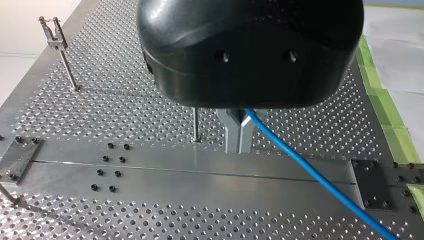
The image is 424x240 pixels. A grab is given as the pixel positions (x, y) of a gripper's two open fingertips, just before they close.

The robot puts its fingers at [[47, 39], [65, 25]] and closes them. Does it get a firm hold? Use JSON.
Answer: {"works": true}

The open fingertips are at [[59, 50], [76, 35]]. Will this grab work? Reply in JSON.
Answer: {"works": false, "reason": "misses"}

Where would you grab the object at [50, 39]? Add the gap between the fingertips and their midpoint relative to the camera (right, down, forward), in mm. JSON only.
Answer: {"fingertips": [[34, 28], [69, 35]], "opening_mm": 74, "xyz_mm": [-304, -177, 571]}

